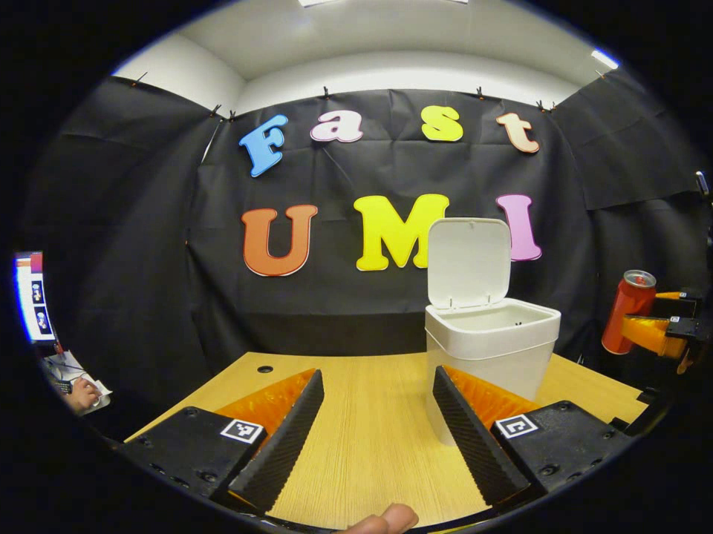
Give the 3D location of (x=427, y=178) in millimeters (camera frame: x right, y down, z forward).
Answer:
(265, -389, 823)

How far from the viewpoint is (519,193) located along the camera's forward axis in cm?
74.9

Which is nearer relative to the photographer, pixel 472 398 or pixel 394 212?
pixel 472 398

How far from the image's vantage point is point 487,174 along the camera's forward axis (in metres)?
0.81

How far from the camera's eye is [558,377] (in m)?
0.39

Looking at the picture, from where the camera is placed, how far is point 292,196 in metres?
0.82

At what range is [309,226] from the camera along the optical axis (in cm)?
80.6

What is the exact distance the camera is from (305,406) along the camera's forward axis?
0.10 meters

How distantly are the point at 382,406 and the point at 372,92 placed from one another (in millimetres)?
1374

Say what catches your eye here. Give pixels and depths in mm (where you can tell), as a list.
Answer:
- worktop (365,414): 410 mm
- garbage bin (492,343): 229 mm
- can (630,310)

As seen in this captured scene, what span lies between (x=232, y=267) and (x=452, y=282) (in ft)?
2.43

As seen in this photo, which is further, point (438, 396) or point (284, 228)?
point (284, 228)

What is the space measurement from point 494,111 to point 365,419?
146.5cm

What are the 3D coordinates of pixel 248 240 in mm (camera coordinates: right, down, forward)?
(-396, -110, 801)

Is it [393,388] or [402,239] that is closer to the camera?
[393,388]

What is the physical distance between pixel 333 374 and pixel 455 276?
0.46m

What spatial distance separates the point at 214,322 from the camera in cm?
78.2

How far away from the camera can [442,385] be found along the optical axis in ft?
0.40
